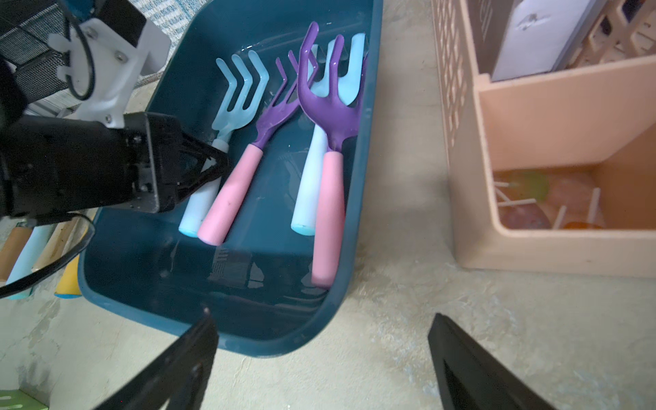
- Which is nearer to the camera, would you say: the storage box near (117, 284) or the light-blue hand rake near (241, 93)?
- the storage box
